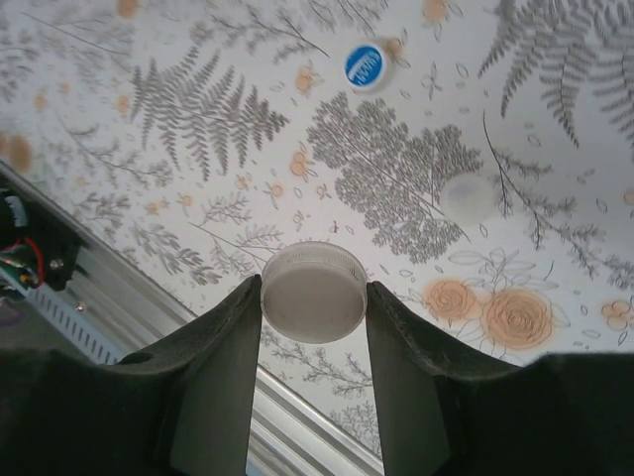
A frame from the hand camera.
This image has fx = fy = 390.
the blue cap at (366, 65) z distance from camera:
0.242 metres
shallower of the white cap at (313, 283) and pixel (243, 268):
the white cap at (313, 283)
pixel (280, 132) camera range:
0.289 metres
depth margin pixel (76, 199) over pixel (554, 163):
0.169 metres
closer to camera (pixel (390, 297) vs pixel (273, 416)):
pixel (390, 297)
